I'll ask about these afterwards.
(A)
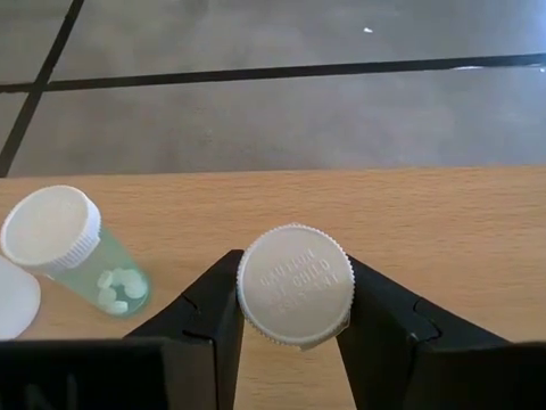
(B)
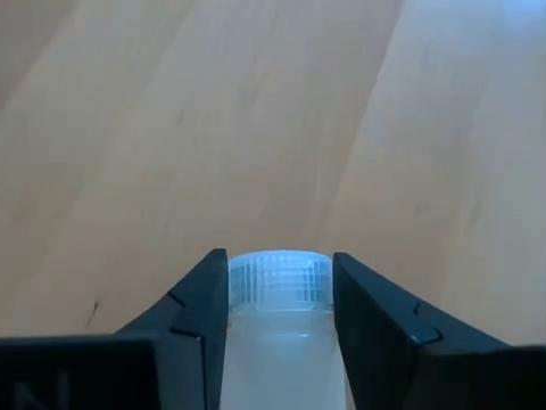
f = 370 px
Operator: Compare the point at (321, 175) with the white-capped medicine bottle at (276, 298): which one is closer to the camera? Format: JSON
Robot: {"result": "white-capped medicine bottle at (276, 298)"}
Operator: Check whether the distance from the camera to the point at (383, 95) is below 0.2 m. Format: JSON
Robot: {"result": true}
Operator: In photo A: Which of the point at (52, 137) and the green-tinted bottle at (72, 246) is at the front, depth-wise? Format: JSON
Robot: {"result": "green-tinted bottle at (72, 246)"}
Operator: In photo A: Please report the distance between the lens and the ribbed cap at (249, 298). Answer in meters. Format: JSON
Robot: {"result_m": 0.08}
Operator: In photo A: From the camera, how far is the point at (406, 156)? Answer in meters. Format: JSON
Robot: {"result_m": 1.43}
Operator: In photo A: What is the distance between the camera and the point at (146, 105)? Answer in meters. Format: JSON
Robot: {"result_m": 1.63}
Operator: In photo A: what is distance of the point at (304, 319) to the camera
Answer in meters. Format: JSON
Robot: {"result_m": 0.08}
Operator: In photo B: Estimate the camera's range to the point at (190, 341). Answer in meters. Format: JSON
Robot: {"result_m": 0.06}
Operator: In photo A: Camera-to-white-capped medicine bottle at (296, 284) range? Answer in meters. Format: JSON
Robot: {"result_m": 0.08}
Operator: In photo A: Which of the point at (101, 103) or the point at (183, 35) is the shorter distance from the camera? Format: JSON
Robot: {"result": "point at (101, 103)"}
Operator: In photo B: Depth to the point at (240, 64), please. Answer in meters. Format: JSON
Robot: {"result_m": 0.16}
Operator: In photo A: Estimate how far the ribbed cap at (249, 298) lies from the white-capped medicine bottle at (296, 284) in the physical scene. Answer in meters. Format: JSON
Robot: {"result_m": 0.01}
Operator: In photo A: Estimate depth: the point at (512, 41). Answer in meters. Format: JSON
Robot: {"result_m": 1.77}
